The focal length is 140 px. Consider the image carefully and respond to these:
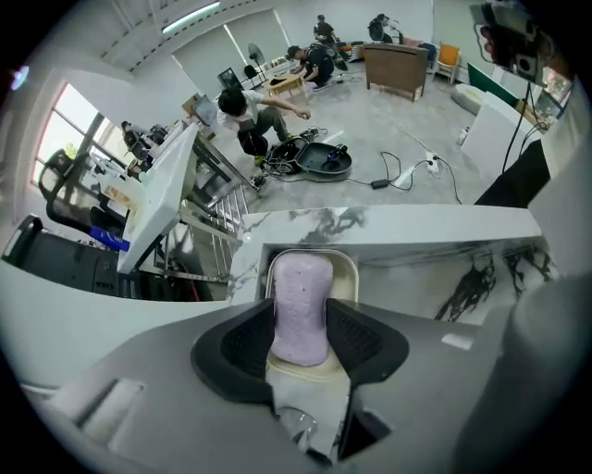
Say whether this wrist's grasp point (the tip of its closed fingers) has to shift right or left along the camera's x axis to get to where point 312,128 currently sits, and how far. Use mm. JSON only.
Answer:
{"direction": "right", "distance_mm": 144}

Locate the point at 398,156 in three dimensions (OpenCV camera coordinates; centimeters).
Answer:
(85.9, -65.8, 96.0)

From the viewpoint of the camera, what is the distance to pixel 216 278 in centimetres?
78.1

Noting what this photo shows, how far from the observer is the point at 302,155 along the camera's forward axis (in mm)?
1113

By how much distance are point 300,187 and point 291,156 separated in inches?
14.91

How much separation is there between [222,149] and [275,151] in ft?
4.367

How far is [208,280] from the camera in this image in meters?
0.724

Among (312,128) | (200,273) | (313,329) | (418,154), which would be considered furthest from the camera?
(312,128)

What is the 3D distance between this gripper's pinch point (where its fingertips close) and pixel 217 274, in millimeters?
943

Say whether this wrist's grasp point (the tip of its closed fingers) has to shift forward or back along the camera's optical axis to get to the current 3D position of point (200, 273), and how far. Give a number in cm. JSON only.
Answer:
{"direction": "forward", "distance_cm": 65.2}

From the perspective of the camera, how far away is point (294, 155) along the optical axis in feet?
4.106

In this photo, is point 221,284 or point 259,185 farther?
point 259,185

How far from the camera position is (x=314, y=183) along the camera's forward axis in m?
1.104

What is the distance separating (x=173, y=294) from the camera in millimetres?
585

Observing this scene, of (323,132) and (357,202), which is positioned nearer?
(357,202)

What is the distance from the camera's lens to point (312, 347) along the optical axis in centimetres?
8.5

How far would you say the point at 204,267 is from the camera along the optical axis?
2.660 feet

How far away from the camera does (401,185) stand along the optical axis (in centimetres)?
87.8

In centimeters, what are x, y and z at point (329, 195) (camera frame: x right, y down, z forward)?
(24.2, -28.7, 103.0)

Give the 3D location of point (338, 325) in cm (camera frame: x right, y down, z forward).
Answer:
(2.6, 5.9, 7.8)

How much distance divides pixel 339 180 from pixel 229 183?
3.892 ft

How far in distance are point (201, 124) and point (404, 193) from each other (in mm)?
4938

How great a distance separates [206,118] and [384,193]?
15.471 ft

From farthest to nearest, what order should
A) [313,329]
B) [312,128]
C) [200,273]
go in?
[312,128] → [200,273] → [313,329]

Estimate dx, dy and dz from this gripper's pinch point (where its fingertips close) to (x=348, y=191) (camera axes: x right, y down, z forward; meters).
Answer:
(0.371, -0.373, 0.889)

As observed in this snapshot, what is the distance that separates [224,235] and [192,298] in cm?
51.7
